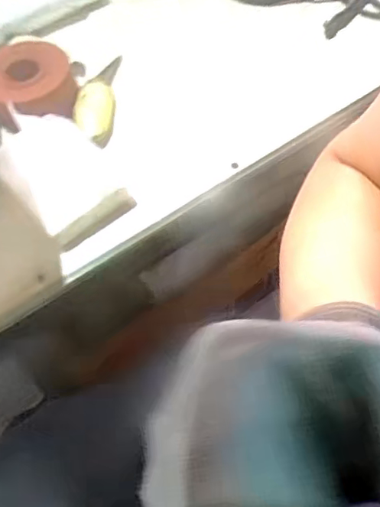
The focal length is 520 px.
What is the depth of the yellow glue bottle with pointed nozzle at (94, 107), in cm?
59.5
